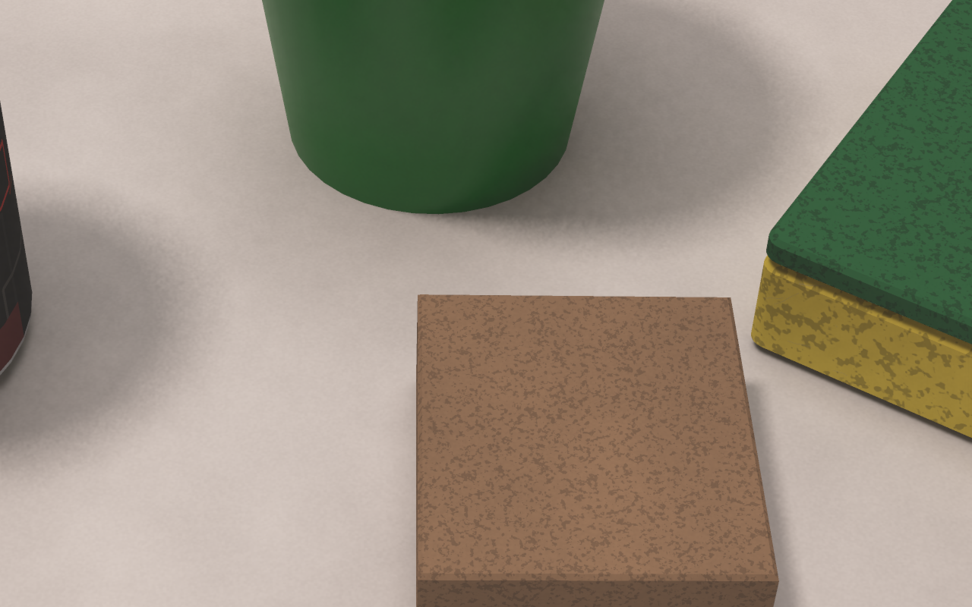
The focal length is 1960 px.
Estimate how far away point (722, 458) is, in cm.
34.5
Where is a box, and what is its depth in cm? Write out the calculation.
Location: (586, 455)
Endpoints: (416, 450), (756, 450)
Size in pixels = 756 - 416 = 340 px
Actual size ≈ 6.0 cm
Depth = focal length · actual size / size in pixels = 1960 · 6.0 / 340 = 34.6 cm
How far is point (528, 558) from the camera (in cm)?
32.7
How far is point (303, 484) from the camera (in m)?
0.369
